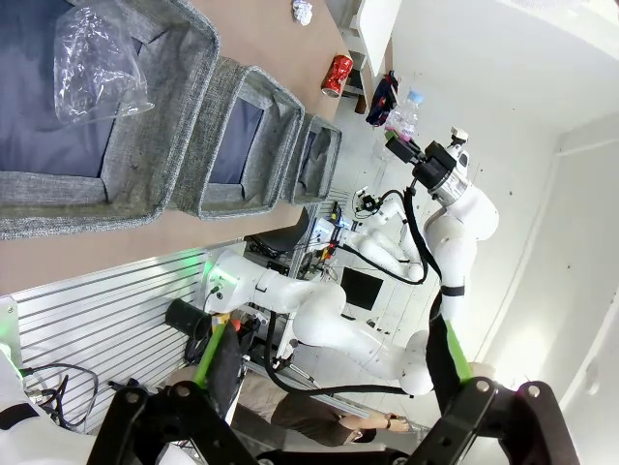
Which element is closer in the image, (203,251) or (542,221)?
(203,251)

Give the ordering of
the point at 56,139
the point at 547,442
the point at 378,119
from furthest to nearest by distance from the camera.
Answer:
the point at 378,119 → the point at 56,139 → the point at 547,442

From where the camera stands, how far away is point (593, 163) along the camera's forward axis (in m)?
2.303

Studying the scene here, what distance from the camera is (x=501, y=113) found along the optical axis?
131.47 inches

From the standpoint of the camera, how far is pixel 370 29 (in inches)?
47.47

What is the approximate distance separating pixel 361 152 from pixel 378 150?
0.196 meters

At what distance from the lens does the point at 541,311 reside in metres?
2.593

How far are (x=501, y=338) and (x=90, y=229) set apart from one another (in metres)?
3.785

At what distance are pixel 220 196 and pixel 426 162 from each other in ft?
1.369

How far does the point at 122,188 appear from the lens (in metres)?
0.365

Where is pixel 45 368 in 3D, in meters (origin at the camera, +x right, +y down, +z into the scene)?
(-0.480, 0.235, 0.466)

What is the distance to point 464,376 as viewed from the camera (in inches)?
3.94

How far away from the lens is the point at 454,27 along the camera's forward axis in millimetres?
2139

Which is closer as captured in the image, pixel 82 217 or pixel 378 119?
pixel 82 217

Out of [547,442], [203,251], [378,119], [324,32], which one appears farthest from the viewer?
[378,119]

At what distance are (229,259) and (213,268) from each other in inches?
2.31

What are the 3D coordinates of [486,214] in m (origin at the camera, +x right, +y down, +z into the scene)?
(0.385, -0.051, 0.714)

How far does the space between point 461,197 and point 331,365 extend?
3.363 metres

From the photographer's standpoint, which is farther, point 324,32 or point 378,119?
point 378,119

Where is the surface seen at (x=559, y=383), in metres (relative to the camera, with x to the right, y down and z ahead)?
(1.721, 1.015, 1.871)

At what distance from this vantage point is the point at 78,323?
21.28 inches

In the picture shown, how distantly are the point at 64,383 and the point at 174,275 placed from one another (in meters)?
0.395

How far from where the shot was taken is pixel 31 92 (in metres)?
0.216
